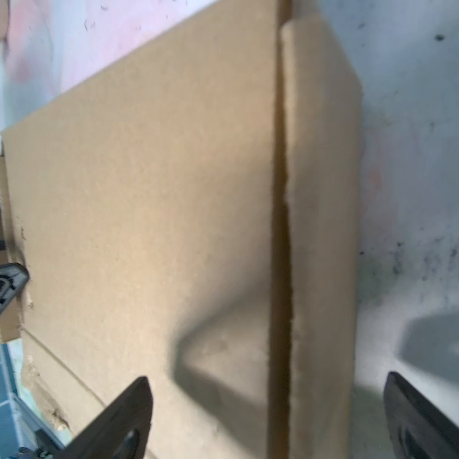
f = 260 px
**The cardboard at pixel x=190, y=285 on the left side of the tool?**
yes

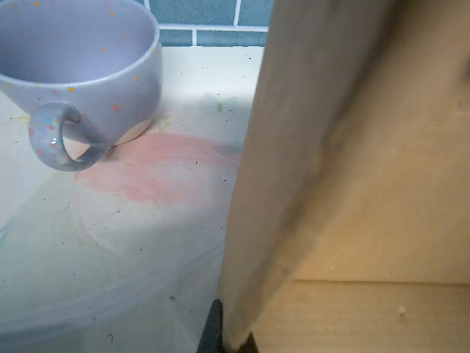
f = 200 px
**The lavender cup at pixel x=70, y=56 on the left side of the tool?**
yes

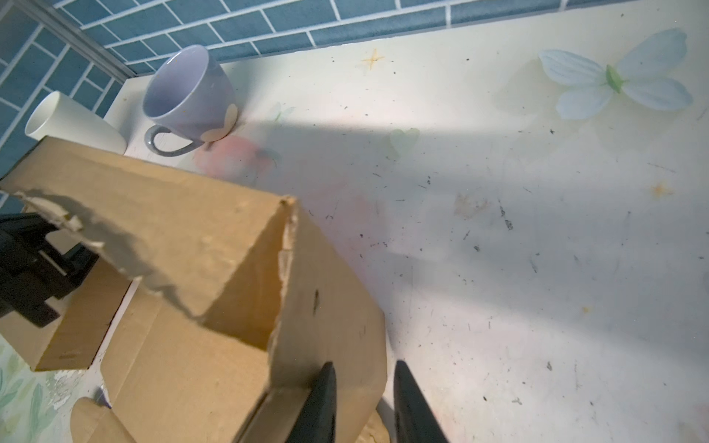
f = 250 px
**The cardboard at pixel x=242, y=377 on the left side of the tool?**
yes

